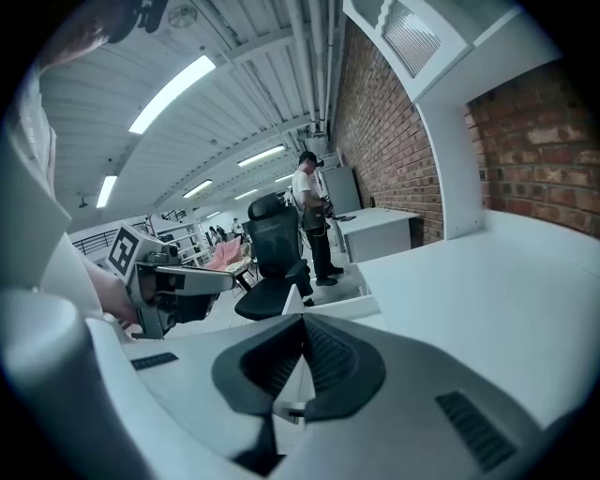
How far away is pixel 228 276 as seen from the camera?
171 millimetres

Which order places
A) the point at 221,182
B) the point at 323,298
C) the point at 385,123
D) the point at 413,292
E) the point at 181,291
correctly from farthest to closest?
the point at 221,182 → the point at 323,298 → the point at 385,123 → the point at 413,292 → the point at 181,291

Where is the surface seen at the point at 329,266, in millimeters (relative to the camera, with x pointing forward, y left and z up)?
(1853, -357, -298)

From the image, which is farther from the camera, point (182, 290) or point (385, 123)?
point (385, 123)

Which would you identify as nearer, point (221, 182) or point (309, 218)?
point (309, 218)

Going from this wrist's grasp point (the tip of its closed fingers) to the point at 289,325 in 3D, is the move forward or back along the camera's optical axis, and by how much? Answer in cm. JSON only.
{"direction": "back", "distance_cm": 2.4}

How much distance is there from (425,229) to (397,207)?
0.419m

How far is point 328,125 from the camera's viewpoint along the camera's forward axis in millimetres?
2655

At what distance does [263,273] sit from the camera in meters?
1.283

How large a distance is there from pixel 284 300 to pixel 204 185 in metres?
3.932

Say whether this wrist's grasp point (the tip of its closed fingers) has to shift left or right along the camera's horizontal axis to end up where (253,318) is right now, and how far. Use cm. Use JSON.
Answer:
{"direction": "left", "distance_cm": 32.4}

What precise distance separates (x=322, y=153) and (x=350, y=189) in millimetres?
2386

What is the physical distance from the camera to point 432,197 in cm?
71.4

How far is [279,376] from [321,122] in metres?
3.259

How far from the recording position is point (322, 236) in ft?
5.457

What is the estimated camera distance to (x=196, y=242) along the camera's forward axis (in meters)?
3.699

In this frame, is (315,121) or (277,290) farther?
(315,121)

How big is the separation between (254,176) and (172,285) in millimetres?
4452

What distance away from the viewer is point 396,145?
89.8cm

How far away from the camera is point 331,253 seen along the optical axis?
2678 mm

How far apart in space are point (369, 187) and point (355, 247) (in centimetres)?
125.3

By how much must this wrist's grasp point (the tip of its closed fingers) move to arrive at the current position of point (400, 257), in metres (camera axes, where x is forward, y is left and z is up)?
(0.315, -0.335, 0.009)

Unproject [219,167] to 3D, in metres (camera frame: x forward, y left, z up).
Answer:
(3.095, 2.108, 1.966)

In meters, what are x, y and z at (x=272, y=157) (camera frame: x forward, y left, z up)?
(3.668, 0.858, 2.463)

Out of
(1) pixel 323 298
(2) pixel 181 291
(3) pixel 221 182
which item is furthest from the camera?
(3) pixel 221 182

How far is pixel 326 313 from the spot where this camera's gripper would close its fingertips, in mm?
462

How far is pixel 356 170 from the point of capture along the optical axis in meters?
2.105
